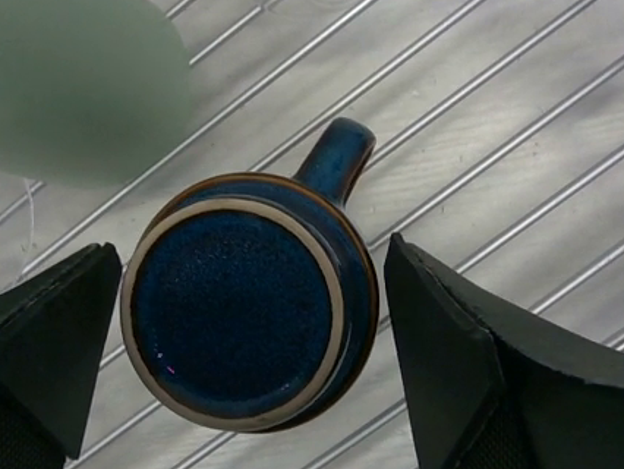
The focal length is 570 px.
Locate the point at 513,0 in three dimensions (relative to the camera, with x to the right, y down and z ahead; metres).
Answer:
(0.084, -0.098, 0.237)

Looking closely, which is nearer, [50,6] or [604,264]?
[50,6]

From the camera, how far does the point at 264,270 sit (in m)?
0.12

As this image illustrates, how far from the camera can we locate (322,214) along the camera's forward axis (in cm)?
13.2

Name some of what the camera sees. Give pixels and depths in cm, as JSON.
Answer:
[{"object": "dark blue mug", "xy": [240, 323], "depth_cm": 12.4}, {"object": "dish rack", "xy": [532, 131], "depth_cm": 23.4}]

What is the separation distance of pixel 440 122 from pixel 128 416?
0.621ft

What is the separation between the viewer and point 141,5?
0.564 ft

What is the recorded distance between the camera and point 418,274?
11.9cm

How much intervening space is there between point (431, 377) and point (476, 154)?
0.495 ft

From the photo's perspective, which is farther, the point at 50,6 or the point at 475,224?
the point at 475,224

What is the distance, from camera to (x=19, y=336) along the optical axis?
9.6cm

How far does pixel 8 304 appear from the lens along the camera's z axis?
10.1 centimetres

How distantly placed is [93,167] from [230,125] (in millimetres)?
84

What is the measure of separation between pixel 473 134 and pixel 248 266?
5.91 inches

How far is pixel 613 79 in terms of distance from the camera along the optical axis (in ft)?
0.77

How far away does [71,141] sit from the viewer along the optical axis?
0.16 m

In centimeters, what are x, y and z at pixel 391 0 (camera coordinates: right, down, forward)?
(3.5, -10.1, 24.2)

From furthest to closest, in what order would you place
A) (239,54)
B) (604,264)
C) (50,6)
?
(239,54)
(604,264)
(50,6)
